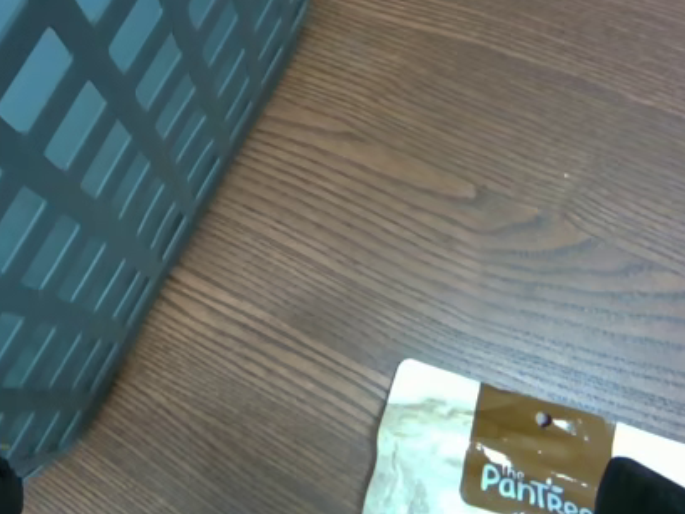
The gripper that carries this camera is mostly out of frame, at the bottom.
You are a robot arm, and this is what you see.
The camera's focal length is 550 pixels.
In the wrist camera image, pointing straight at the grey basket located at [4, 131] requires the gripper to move up.
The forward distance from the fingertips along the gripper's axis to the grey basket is 7.3 cm.
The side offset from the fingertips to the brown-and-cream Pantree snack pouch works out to 9.6 cm to the right.
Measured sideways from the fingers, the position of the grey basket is 7.5 cm to the left.
